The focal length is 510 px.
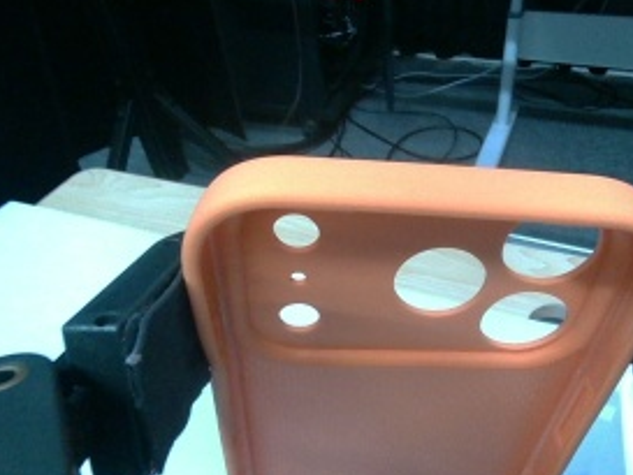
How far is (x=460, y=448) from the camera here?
0.350ft

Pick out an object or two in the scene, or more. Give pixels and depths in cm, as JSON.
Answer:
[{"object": "orange phone case", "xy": [420, 344], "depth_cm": 9.0}]

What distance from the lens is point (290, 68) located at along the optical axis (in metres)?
1.531

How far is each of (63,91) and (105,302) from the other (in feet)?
4.881

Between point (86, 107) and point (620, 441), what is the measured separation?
5.006ft

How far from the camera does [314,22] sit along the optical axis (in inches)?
56.91

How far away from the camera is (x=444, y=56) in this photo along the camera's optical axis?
82.07 inches

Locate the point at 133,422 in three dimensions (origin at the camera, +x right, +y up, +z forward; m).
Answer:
(-0.024, -0.024, 0.069)

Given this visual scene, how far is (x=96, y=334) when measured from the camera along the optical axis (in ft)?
0.215

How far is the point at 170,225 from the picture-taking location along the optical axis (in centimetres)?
52.0

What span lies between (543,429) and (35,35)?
1.462 m

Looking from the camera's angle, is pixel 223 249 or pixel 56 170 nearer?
pixel 223 249

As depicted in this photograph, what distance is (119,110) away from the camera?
1.500 meters

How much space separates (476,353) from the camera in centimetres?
9.0

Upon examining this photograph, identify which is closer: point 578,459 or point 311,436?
point 311,436

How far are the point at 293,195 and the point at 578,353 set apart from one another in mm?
60

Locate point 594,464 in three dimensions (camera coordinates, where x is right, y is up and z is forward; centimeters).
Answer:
(15.2, -12.5, 26.3)
